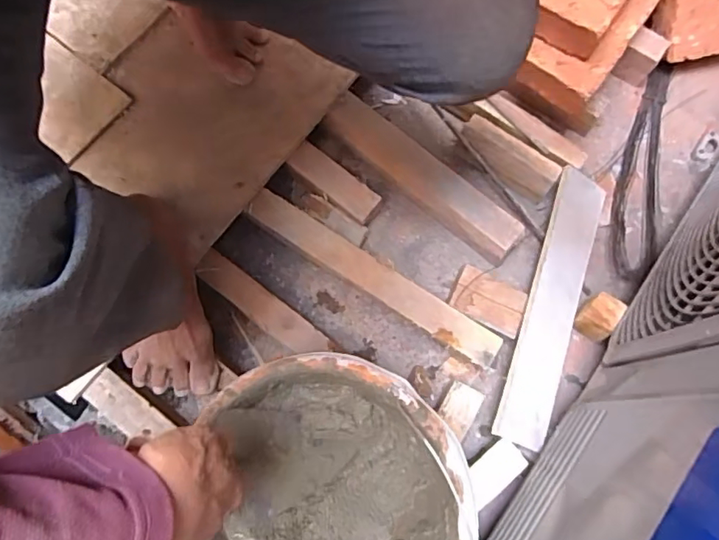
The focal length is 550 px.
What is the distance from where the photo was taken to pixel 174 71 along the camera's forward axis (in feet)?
2.283

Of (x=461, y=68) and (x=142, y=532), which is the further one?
(x=461, y=68)

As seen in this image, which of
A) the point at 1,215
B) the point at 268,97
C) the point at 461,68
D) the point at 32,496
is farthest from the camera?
the point at 268,97

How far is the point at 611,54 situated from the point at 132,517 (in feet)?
2.148

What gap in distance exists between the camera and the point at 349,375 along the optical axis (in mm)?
497

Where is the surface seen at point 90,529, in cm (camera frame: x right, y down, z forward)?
(-12.1, 11.6, 24.9)

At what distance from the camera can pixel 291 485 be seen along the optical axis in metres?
0.492

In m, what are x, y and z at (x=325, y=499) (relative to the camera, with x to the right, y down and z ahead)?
(-0.035, 0.236, 0.571)

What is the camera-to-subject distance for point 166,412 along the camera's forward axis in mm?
617

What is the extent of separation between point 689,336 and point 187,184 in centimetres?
54.1

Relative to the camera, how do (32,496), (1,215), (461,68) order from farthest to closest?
(461,68)
(32,496)
(1,215)

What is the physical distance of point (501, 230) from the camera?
0.636 m

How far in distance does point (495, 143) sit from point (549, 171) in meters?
0.074

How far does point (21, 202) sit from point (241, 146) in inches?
18.93

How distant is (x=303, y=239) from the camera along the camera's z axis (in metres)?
0.640

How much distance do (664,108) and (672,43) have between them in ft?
0.259

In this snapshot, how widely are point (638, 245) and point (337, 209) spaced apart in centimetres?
37.2

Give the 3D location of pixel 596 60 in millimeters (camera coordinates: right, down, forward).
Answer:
(271, -240, 635)

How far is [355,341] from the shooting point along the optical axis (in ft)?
2.210

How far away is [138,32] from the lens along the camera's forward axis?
69.9 cm

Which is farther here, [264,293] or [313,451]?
[264,293]

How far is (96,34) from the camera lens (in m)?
0.689
